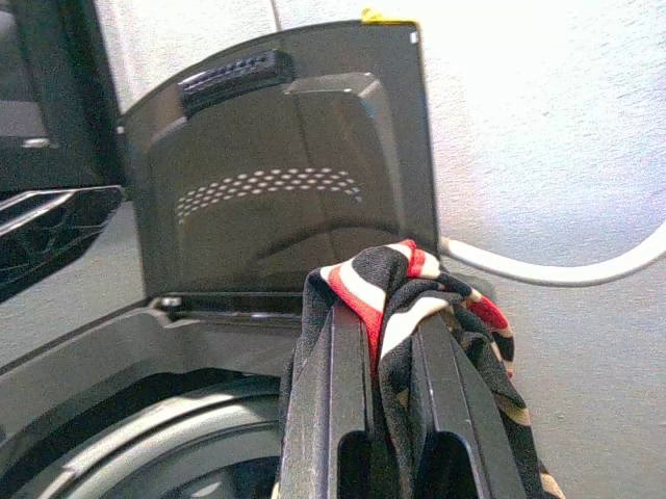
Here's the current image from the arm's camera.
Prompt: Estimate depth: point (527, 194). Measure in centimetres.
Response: Around 53.4 cm.

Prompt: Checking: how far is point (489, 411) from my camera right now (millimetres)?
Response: Around 70 mm.

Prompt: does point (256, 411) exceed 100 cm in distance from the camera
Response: Nope.

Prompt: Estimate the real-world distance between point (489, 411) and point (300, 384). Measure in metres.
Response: Around 0.033 m.

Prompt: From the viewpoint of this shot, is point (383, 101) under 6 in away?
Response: Nope.

